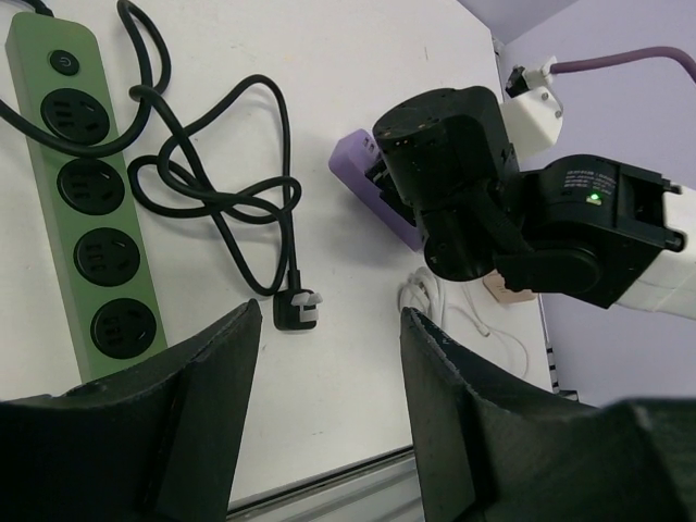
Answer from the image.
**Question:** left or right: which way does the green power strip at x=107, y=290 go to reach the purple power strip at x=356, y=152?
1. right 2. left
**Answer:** 1

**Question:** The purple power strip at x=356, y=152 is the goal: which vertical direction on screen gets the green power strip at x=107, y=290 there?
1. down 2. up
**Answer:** 2

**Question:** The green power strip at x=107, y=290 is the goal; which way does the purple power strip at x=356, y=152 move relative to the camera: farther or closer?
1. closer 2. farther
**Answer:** 1

